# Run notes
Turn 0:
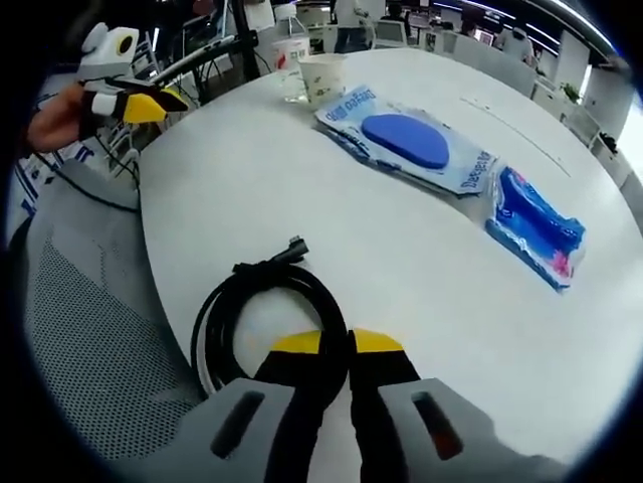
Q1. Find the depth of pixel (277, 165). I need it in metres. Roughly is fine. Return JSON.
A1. {"result_m": 0.21}

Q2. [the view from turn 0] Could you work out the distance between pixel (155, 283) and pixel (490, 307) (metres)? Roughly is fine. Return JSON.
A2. {"result_m": 0.29}

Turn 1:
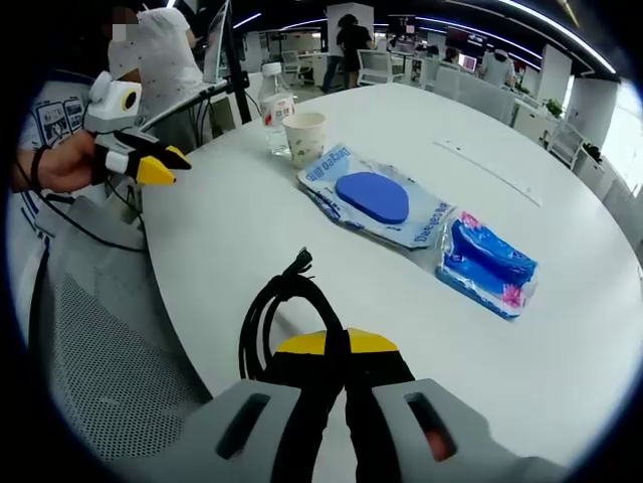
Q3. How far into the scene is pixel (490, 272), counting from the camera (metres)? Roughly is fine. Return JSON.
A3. {"result_m": 0.20}

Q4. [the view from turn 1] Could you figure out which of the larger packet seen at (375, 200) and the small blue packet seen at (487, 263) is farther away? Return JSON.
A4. {"result": "larger packet"}

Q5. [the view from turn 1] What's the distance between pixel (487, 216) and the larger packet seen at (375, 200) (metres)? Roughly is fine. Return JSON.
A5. {"result_m": 0.19}

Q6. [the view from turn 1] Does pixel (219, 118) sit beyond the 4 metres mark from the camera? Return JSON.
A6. {"result": false}

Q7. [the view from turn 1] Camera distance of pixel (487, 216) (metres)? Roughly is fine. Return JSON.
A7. {"result_m": 0.27}

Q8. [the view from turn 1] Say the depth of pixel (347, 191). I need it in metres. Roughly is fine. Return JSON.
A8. {"result_m": 0.28}

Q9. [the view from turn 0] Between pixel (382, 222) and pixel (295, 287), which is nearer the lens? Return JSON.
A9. {"result": "pixel (295, 287)"}

